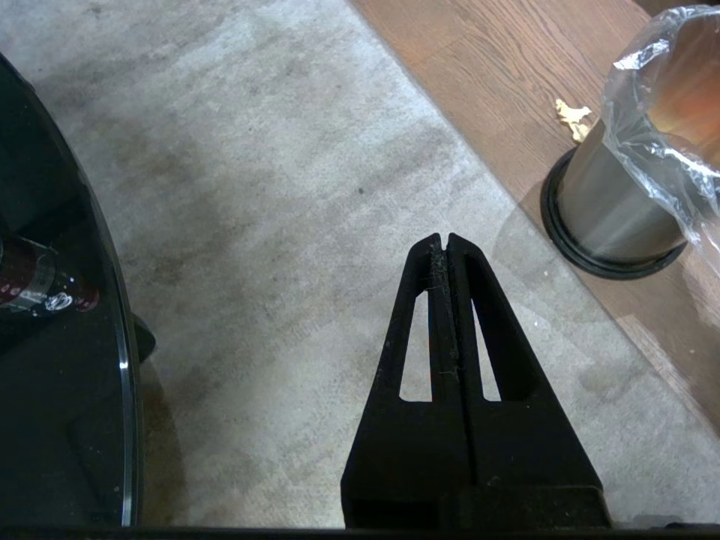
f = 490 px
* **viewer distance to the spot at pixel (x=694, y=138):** 62.8 centimeters
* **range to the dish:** Not found
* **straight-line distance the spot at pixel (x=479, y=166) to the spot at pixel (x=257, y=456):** 56.2 centimeters
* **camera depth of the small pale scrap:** 80.5 centimeters
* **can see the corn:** N
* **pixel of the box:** No box in view
